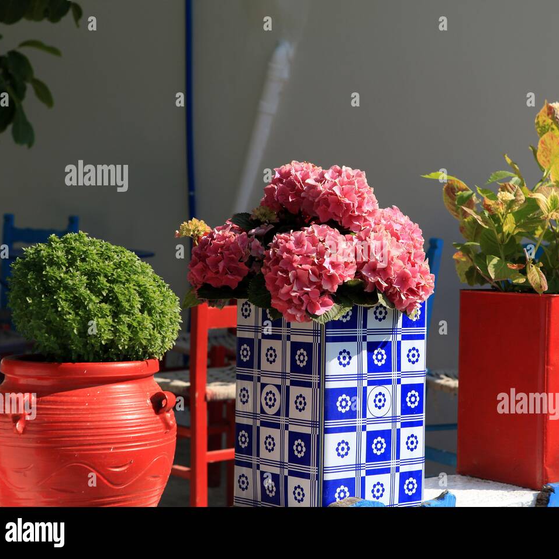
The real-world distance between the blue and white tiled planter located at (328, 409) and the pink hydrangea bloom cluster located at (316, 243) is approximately 26 centimetres.
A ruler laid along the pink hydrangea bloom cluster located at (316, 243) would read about 39 centimetres.
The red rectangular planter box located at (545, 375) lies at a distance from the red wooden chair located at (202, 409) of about 121 centimetres.
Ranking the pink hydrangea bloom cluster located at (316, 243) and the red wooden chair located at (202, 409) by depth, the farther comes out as the red wooden chair.
